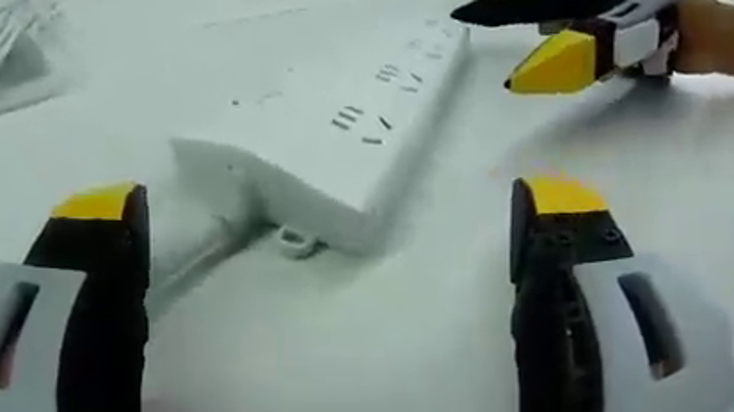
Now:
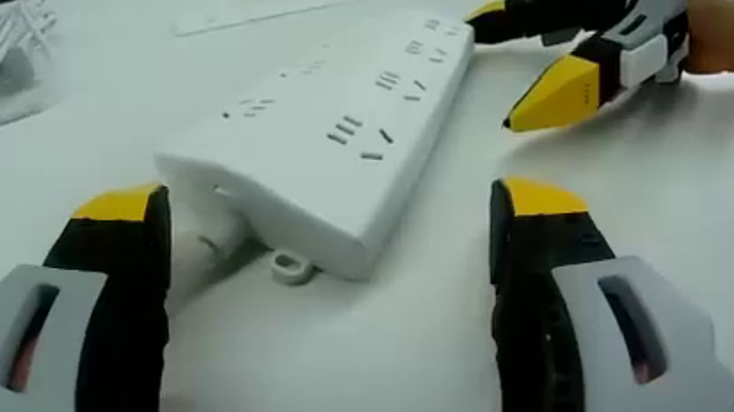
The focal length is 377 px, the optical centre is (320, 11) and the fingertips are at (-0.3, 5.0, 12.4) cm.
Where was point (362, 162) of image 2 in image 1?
[364, 146]
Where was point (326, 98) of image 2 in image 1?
[329, 89]
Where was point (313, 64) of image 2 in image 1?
[317, 58]
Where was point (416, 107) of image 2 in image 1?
[414, 97]
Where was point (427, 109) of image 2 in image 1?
[424, 99]
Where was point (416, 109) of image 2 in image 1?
[414, 99]
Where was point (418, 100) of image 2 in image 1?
[416, 91]
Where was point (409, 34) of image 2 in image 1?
[408, 31]
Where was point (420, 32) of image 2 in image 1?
[418, 30]
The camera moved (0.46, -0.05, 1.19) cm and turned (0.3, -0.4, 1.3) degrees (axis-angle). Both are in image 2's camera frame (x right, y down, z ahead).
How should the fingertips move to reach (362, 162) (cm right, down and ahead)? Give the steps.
Same point in image 1: (364, 146)
Lens distortion: too large to triangulate
Depth by eye ~ 11.1 cm
Right of the camera ~ 1.3 cm
Down from the camera ~ 4.7 cm
From the fingertips = (right, down, depth) - fingertips = (1.3, 4.7, 11.1) - (-0.3, 5.0, 12.4) = (1.6, -0.3, -1.3) cm
Between the fingers? yes
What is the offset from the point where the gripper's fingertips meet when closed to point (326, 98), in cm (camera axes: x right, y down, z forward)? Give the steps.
Same point in image 1: (329, 89)
Lens distortion: small
With the camera's turn undone = (329, 89) rotated by (-0.3, 0.4, -1.3) degrees = (333, 91)
Shift in x = 333 - 326 = 7 px, too small to triangulate
Depth by eye ~ 13.6 cm
Right of the camera = (x - centre x) * depth / focal length = (326 - 320) * 13.6 / 377 = 0.2 cm
Down from the camera = (y - centre y) * depth / focal length = (98 - 11) * 13.6 / 377 = 3.1 cm
From the fingertips = (right, down, depth) - fingertips = (0.2, 3.1, 13.6) - (-0.3, 5.0, 12.4) = (0.5, -1.9, 1.2) cm
Between the fingers? no
